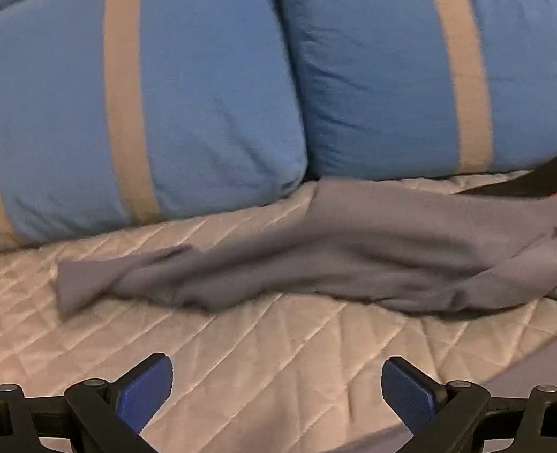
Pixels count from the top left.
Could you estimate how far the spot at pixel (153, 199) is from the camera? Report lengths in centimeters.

44.4 cm

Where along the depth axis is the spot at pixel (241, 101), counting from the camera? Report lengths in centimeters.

42.4 cm

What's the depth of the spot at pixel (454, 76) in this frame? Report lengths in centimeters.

40.7 cm

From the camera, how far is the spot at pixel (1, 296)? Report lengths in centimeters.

38.9 cm

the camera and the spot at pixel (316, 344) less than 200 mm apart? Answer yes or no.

No

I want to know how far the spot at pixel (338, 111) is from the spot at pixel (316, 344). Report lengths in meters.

0.274 m

